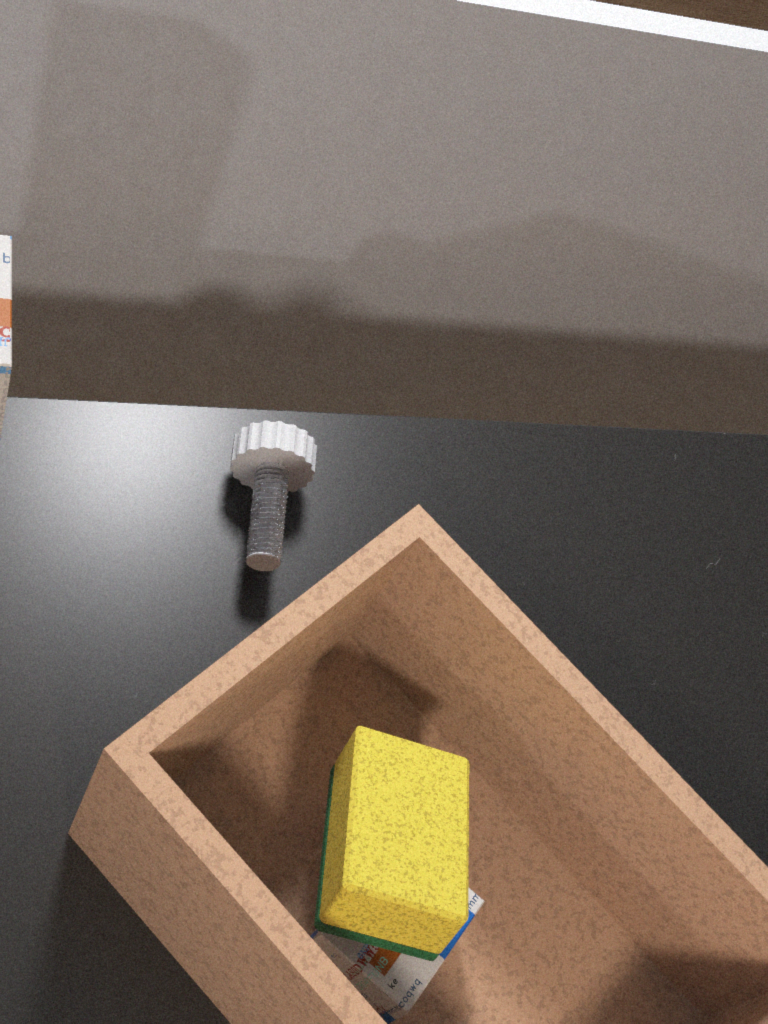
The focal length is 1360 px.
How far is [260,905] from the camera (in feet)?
1.80

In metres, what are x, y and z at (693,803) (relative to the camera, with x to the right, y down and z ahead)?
(0.145, 0.136, 0.635)

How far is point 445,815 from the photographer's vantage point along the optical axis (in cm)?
62.9

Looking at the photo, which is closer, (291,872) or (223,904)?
(223,904)

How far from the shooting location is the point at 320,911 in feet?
1.98

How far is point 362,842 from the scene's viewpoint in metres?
0.60

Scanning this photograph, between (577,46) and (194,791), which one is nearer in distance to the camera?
(194,791)

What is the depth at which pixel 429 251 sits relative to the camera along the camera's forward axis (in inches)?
39.70

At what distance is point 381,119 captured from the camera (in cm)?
88.1

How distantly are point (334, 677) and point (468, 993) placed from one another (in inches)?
6.95

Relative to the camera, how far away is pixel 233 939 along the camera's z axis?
1.879ft

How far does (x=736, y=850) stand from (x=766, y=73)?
52.7 cm

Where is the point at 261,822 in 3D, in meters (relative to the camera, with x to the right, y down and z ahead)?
(-0.062, 0.157, 0.687)

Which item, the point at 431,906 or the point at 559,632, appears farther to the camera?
the point at 559,632

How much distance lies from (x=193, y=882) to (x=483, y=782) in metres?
0.21

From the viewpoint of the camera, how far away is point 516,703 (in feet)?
2.23

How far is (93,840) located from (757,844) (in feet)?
1.24

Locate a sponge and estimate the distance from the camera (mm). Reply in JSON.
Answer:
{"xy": [395, 846], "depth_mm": 606}
